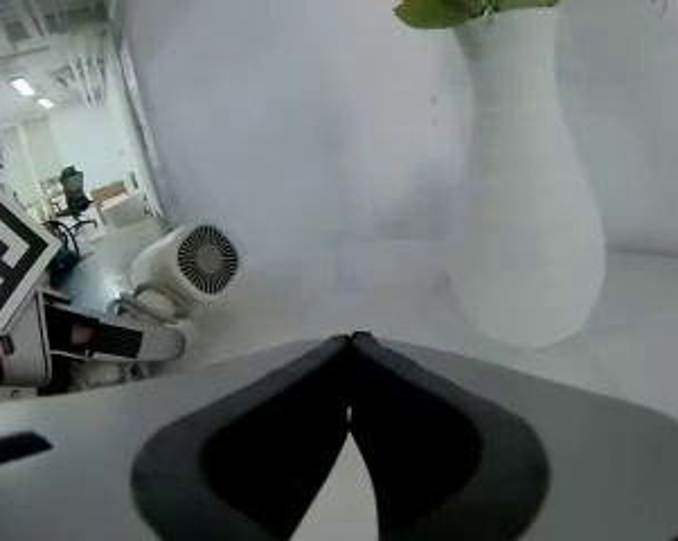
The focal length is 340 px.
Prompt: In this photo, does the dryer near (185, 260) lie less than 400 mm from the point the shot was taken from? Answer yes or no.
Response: Yes

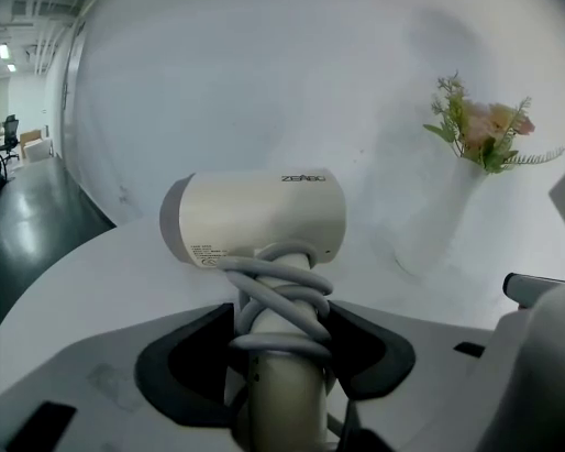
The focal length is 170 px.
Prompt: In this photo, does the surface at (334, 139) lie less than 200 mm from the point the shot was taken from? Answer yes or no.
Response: No

